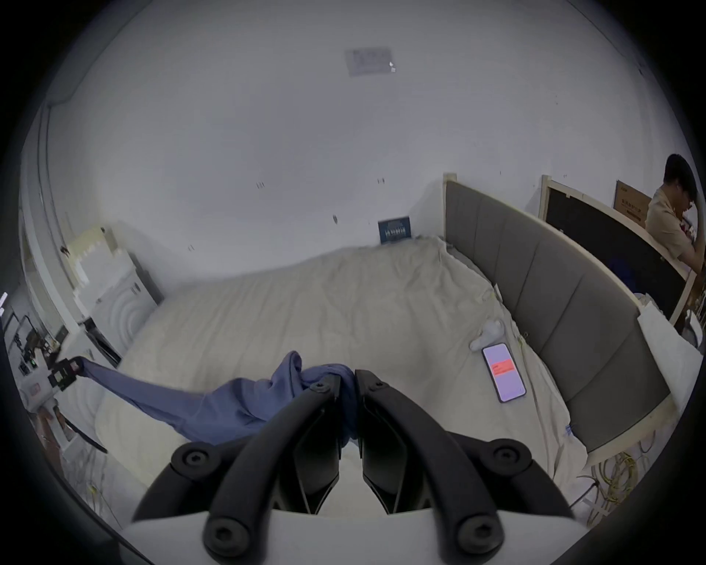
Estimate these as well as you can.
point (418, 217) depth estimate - 108.8cm
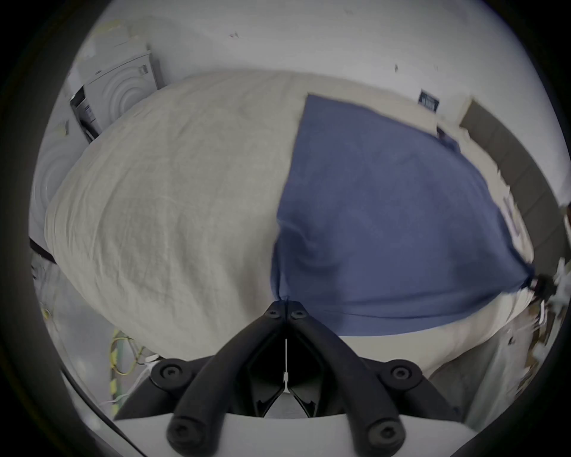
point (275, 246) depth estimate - 16.9cm
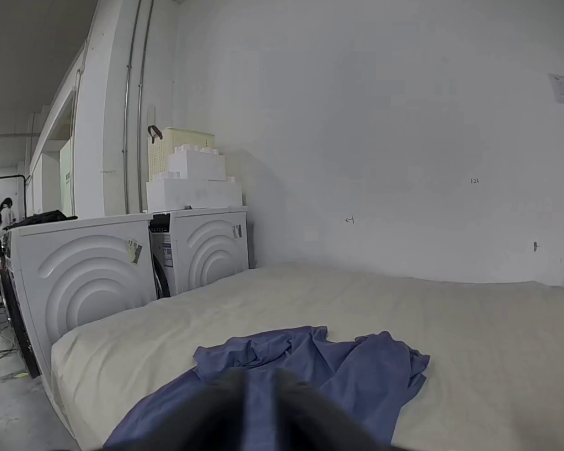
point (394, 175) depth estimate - 120.6cm
